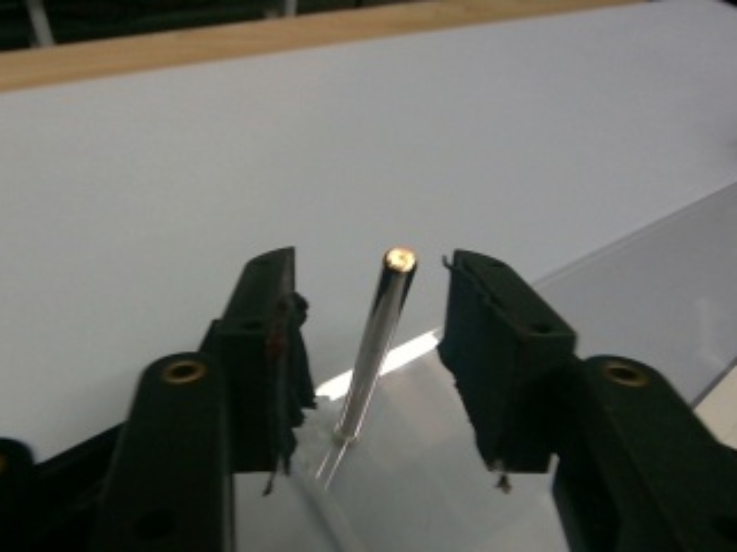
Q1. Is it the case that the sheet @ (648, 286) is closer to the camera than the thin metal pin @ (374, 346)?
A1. no

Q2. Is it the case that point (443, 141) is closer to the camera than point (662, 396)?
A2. no

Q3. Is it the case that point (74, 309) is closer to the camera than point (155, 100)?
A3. yes

